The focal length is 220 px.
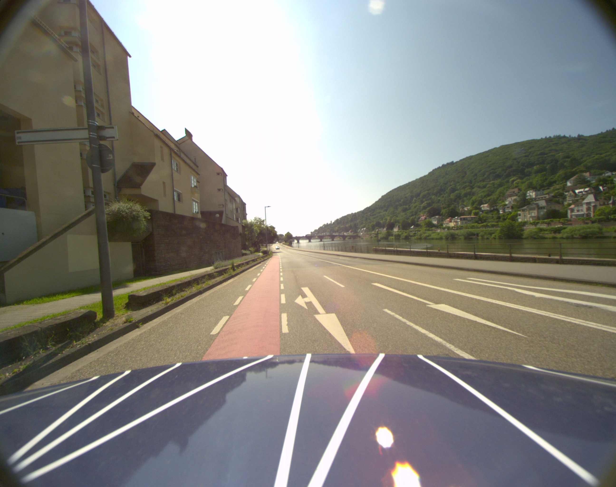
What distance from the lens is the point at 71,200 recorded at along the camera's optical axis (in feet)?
28.4

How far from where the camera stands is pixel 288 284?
371 inches

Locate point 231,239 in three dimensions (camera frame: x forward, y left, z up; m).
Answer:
(25.91, 9.28, 0.77)

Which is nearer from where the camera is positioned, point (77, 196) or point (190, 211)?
point (77, 196)

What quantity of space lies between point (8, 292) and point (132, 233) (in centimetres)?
418

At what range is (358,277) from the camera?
36.4ft

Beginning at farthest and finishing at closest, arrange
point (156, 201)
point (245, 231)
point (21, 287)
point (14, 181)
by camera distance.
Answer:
point (245, 231) → point (156, 201) → point (14, 181) → point (21, 287)

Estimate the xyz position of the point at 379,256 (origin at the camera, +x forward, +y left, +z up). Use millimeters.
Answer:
(23398, -7616, -1145)

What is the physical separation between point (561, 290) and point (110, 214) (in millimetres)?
16872

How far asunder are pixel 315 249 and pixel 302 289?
48299 mm

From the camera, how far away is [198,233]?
54.3 ft

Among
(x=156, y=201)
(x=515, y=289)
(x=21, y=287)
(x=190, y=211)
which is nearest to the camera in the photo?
(x=21, y=287)

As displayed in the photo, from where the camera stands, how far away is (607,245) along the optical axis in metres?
9.07

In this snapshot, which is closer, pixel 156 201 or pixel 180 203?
pixel 156 201

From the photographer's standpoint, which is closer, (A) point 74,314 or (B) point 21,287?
(A) point 74,314

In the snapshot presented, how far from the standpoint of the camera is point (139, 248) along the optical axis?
11531 millimetres

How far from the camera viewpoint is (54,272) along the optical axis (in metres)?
6.94

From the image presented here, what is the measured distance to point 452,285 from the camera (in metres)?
8.55

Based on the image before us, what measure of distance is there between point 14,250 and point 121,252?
341 centimetres

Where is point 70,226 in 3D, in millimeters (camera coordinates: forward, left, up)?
(7599, 8372, 678)

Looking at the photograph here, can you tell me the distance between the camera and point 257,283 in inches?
392

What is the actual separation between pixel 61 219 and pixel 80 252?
1631 mm

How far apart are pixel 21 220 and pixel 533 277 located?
18552mm
